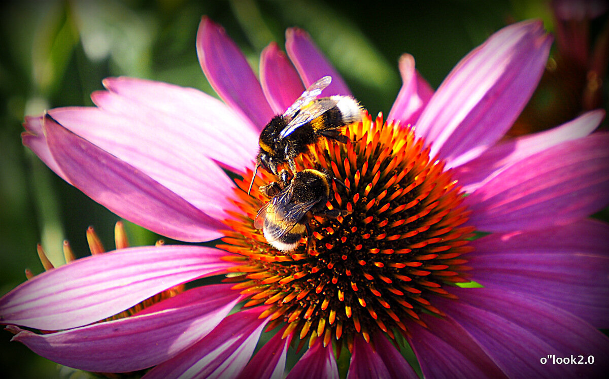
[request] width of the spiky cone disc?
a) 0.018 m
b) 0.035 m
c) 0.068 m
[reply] b
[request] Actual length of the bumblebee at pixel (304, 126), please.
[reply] 0.020 m
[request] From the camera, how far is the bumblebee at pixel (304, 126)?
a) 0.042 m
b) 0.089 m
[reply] b
